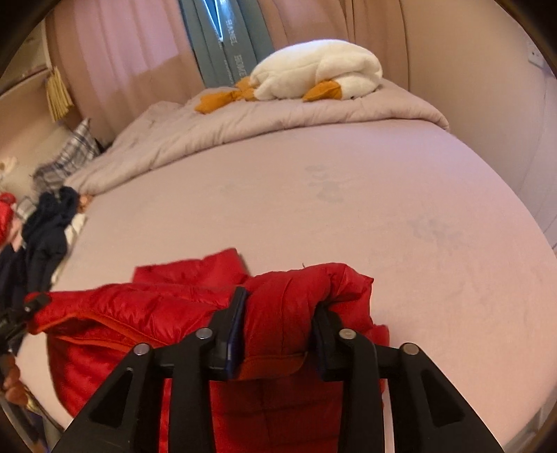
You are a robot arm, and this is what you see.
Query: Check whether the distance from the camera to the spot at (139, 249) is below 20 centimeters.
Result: no
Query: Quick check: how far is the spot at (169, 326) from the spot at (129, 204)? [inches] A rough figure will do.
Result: 22 inches
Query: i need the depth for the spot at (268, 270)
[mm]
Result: 283 millimeters
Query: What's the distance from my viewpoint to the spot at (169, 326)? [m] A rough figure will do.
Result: 0.13 meters
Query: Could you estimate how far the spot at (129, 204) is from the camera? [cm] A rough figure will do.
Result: 52 centimeters
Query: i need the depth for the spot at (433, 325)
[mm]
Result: 182 millimeters
